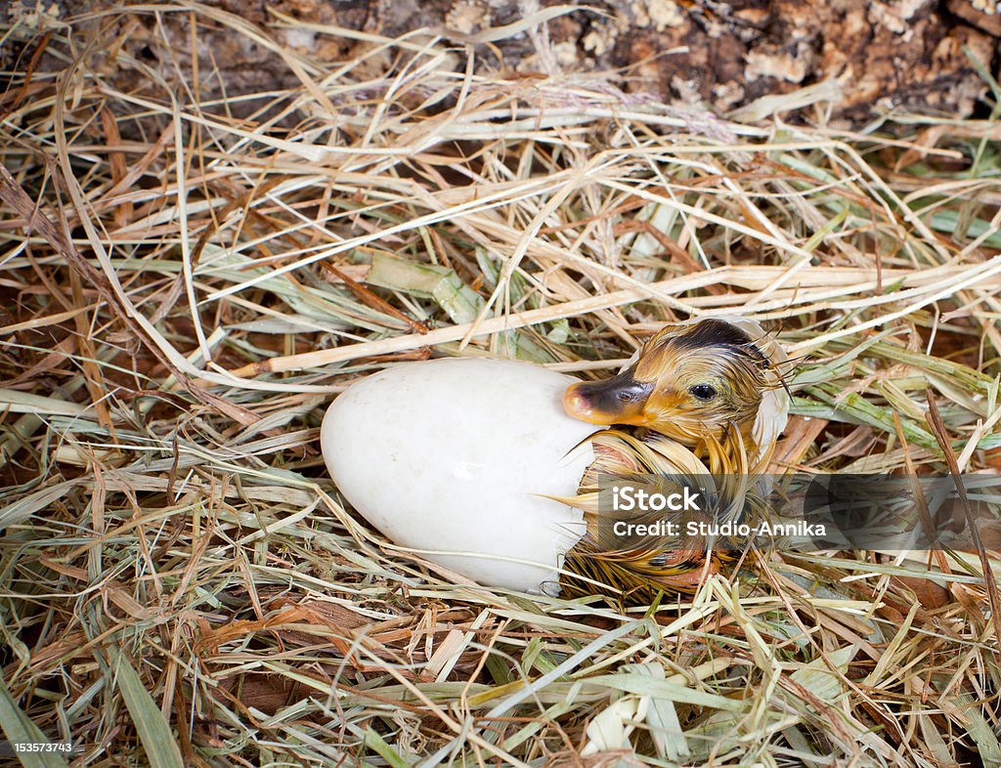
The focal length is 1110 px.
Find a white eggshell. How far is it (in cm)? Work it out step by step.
Pixel: (463, 464)
Opposite edges: (333, 402), (582, 522)
Span in the image = √((582 - 333)² + (522 - 402)²) = 276 px
True span ≈ 5.2 cm
Depth = focal length × true span / span in the image = 1110 × 5.2 / 276 = 20.9 cm
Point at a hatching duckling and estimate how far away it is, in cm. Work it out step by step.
Pixel: (679, 440)
Opposite edges: (584, 594), (740, 318)
Span in the image = √((740 - 584)² + (594 - 318)²) = 317 px
True span ≈ 6.0 cm
Depth = focal length × true span / span in the image = 1110 × 6.0 / 317 = 21.0 cm
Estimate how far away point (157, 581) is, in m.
0.210
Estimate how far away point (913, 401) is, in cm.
24.4
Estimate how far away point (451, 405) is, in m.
0.211
